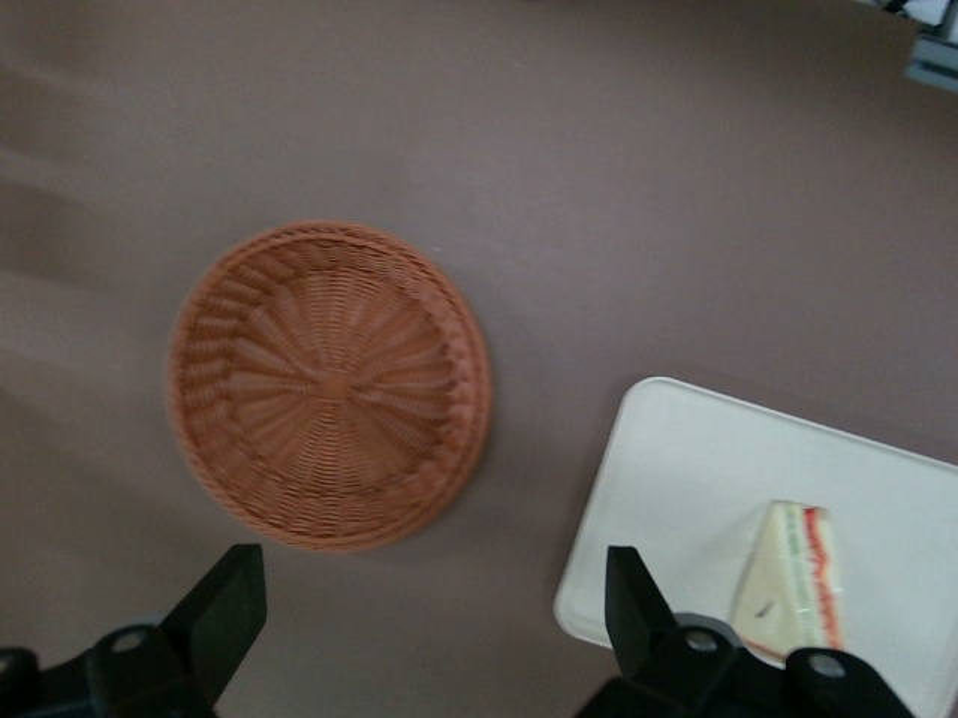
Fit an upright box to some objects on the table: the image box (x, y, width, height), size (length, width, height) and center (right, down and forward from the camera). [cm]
brown wicker basket: [169, 221, 322, 329]; [28.3, 28.2, 5.7]; [-13.4, 2.6, 53.4] cm

